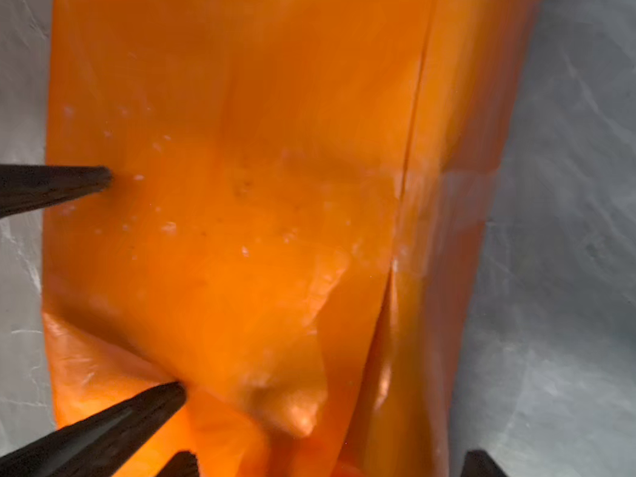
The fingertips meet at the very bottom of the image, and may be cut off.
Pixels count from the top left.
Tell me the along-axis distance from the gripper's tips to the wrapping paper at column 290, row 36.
50 mm.
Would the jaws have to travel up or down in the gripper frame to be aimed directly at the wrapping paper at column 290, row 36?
Up.
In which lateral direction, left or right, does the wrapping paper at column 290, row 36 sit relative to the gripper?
Left.
